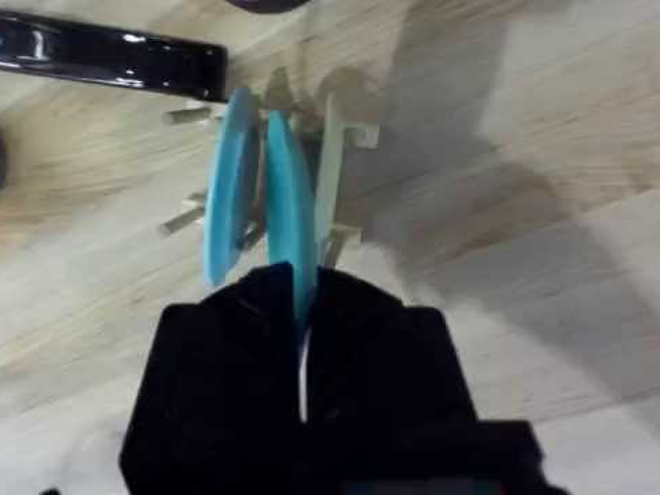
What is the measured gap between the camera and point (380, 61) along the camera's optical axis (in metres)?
0.32

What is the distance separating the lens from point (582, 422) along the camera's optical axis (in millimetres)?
363

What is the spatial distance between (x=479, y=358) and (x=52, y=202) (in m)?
0.34

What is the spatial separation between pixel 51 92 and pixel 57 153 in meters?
0.04

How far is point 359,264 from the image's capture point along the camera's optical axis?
1.161 ft

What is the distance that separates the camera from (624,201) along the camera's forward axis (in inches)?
12.50

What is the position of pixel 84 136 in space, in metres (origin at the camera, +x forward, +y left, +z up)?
(0.359, 0.181, 0.082)

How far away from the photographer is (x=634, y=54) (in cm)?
29.5

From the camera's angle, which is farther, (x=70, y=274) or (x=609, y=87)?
(x=70, y=274)

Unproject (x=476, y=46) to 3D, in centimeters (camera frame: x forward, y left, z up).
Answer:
(30.5, -8.7, 12.1)

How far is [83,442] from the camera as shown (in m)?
0.44

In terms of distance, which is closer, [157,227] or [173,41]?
[173,41]

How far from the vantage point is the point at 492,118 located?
31.5cm

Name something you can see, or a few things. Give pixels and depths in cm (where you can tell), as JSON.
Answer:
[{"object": "stapler", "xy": [77, 51], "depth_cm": 29.5}, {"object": "dish rack", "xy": [341, 117]}, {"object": "plates", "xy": [289, 206]}]

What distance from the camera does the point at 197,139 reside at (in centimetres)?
34.7

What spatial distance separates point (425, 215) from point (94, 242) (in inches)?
9.90

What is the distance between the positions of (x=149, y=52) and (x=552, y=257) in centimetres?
28.6

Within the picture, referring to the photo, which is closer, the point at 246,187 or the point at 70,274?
the point at 246,187
